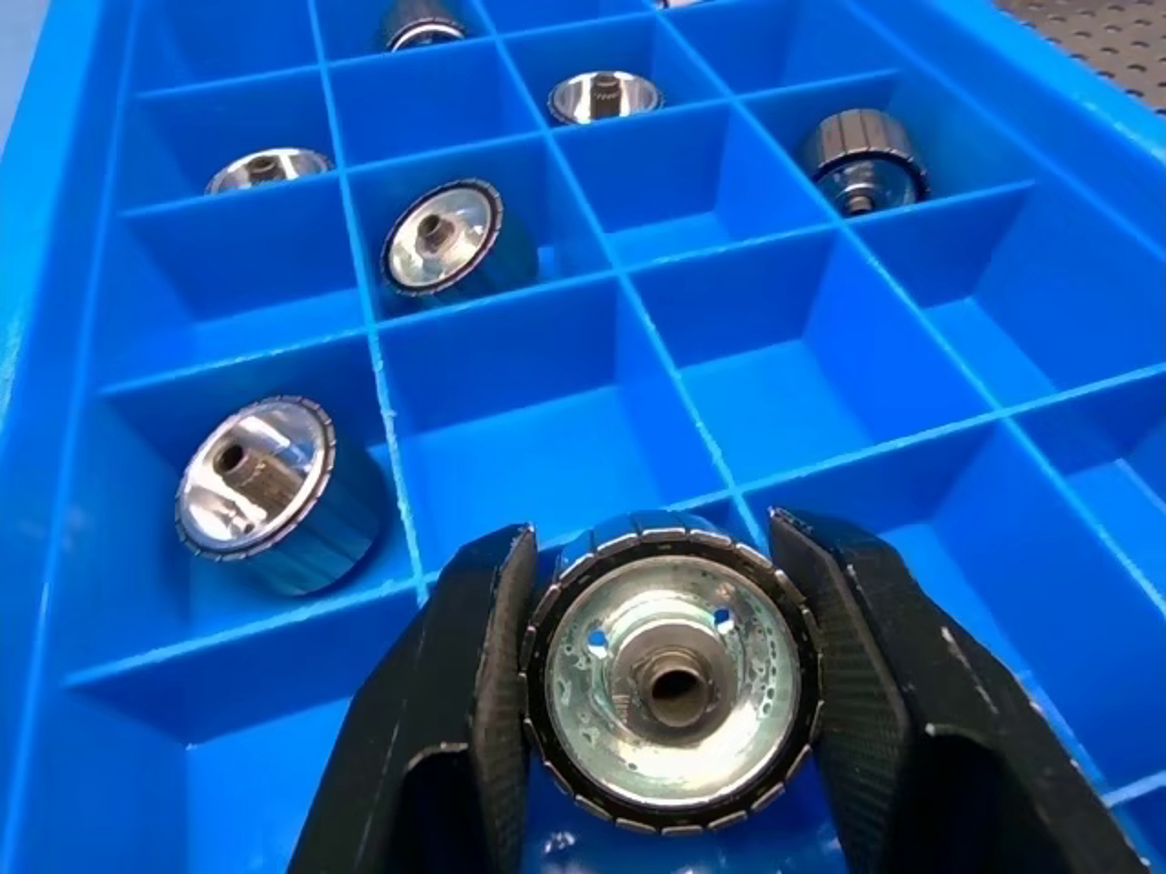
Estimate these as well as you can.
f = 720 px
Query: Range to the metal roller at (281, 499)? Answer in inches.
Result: Around 5.0 in
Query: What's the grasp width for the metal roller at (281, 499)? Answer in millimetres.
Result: Around 36 mm
